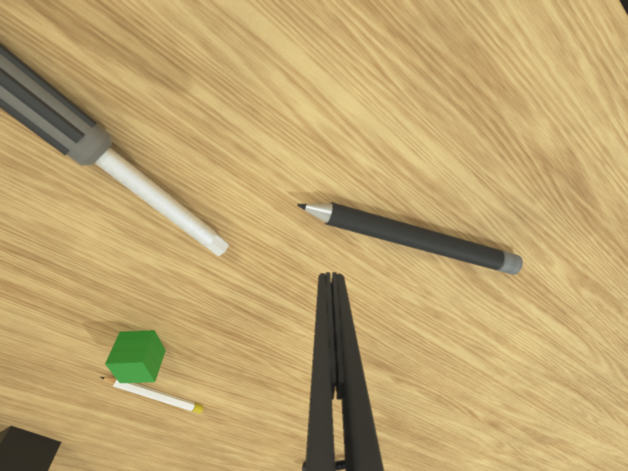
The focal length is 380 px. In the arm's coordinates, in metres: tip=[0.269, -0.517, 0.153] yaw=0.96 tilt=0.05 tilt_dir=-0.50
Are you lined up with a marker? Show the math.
Marker: pixel (413, 236)
Spot straight below the gripper: (324, 171)
Gap right in the image ≈ 0.050 m
Gap up in the image ≈ -0.032 m
Image right, in the arm's axes = (cos(yaw), sin(yaw)) = (cos(0.96), sin(0.96)) = (0.574, 0.819)
Image up, in the arm's axes = (-sin(yaw), cos(yaw)) = (-0.819, 0.574)
Move = gap right × image right + gap up × image up = 0.050 × (0.574, 0.819) + (-0.032) × (-0.819, 0.574) = (0.055, 0.023) m
Goal = tip + move = (0.269, -0.517) + (0.055, 0.023) = (0.324, -0.494) m
Distance to move = √(0.055² + 0.023²) = 0.060 m
Lined up (within 0.02 m)? 0.060 ≥ 0.02, so no
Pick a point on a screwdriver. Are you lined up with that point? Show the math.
Screwdriver: pixel (86, 141)
Spot straight below the gripper: (324, 171)
Gap right in the image ≈ -0.103 m
Gap up in the image ≈ 0.022 m
Image right, in the arm's axes = (cos(yaw), sin(yaw)) = (cos(0.96), sin(0.96)) = (0.574, 0.819)
Image up, in the arm's axes = (-sin(yaw), cos(yaw)) = (-0.819, 0.574)
Move = gap right × image right + gap up × image up = -0.103 × (0.574, 0.819) + 0.022 × (-0.819, 0.574) = (-0.077, -0.072) m
Goal = tip + move = (0.269, -0.517) + (-0.077, -0.072) = (0.192, -0.589) m
Distance to move = √((-0.077)² + (-0.072)²) = 0.105 m
Lined up (within 0.02 m)? 0.105 ≥ 0.02, so no
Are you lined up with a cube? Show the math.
Cube: pixel (136, 357)
Spot straight below the gripper: (324, 171)
Gap right in the image ≈ -0.123 m
Gap up in the image ≈ -0.137 m
Image right, in the arm's axes = (cos(yaw), sin(yaw)) = (cos(0.96), sin(0.96)) = (0.574, 0.819)
Image up, in the arm's axes = (-sin(yaw), cos(yaw)) = (-0.819, 0.574)
Move = gap right × image right + gap up × image up = -0.123 × (0.574, 0.819) + (-0.137) × (-0.819, 0.574) = (0.042, -0.179) m
Goal = tip + move = (0.269, -0.517) + (0.042, -0.179) = (0.311, -0.696) m
Distance to move = √(0.042² + (-0.179)²) = 0.184 m
Lined up (within 0.02 m)? 0.184 ≥ 0.02, so no
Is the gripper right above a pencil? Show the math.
Pencil: pixel (155, 394)
Spot straight below the gripper: (324, 171)
Gap right in the image ≈ -0.134 m
Gap up in the image ≈ -0.223 m
Image right, in the arm's axes = (cos(yaw), sin(yaw)) = (cos(0.96), sin(0.96)) = (0.574, 0.819)
Image up, in the arm's axes = (-sin(yaw), cos(yaw)) = (-0.819, 0.574)
Move = gap right × image right + gap up × image up = -0.134 × (0.574, 0.819) + (-0.223) × (-0.819, 0.574) = (0.106, -0.238) m
Goal = tip + move = (0.269, -0.517) + (0.106, -0.238) = (0.375, -0.755) m
Distance to move = √(0.106² + (-0.238)²) = 0.261 m
Lined up (within 0.02 m)? 0.261 ≥ 0.02, so no
